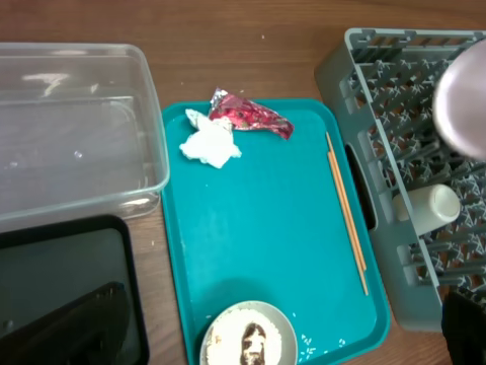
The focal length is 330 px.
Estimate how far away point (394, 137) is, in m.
0.611
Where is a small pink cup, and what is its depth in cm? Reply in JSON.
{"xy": [435, 206], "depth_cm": 47.5}
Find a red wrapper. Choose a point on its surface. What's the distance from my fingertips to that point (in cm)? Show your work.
Where the fingertips would meet: at (284, 299), depth ≈ 9.5 cm
Red wrapper: at (251, 114), depth ≈ 51.2 cm
Ahead = object depth - fingertip depth = 51.2 - 9.5 = 41.7 cm
Right of the fingertips ≈ -5.5 cm
Down from the fingertips ≈ -14.1 cm
Straight-line distance = √(ahead² + right² + down²) = √(41.7² + (-5.5)² + (-14.1)²) = 44.4 cm
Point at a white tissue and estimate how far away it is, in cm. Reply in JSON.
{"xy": [213, 147], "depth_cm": 47.1}
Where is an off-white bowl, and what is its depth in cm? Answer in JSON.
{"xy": [248, 338], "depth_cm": 41.9}
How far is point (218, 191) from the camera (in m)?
0.483
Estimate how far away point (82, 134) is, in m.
0.438
